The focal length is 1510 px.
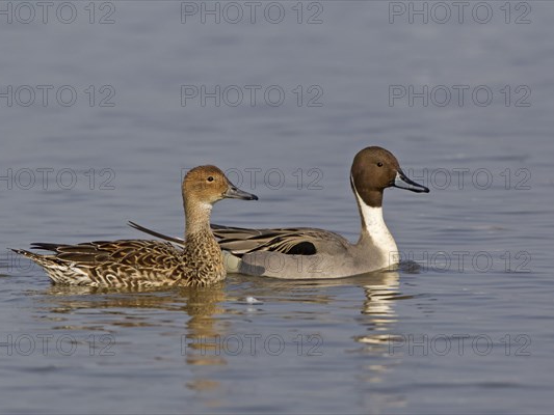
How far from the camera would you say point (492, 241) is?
14828 millimetres

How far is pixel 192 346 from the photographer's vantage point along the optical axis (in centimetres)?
1081

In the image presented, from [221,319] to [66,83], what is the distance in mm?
10729

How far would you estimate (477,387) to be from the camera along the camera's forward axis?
9.71 meters

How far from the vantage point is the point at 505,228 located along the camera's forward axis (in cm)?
1534

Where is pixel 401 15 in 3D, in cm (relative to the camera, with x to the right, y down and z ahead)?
(219, -339, 2657)

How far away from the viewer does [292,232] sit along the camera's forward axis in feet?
46.3

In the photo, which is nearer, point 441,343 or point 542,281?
point 441,343

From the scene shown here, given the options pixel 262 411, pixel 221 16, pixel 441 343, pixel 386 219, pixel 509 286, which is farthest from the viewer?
pixel 221 16

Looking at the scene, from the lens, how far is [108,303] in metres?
12.4

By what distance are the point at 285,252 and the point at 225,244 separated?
689 millimetres

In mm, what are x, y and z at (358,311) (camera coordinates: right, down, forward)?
(645, 831, 12037)

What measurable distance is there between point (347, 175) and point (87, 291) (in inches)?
216

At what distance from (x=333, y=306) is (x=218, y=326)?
118cm

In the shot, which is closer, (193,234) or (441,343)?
(441,343)

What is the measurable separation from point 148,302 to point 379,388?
3319 millimetres

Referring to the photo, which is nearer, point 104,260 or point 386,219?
point 104,260

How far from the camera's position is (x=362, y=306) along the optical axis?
40.3 feet

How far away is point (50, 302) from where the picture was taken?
12.4 m

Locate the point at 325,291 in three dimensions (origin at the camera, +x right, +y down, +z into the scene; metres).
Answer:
(0.42, 0.72, 13.09)

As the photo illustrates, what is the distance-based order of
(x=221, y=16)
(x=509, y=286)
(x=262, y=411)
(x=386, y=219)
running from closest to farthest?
(x=262, y=411), (x=509, y=286), (x=386, y=219), (x=221, y=16)

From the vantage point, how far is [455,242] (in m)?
14.8

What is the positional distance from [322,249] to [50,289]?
99.4 inches
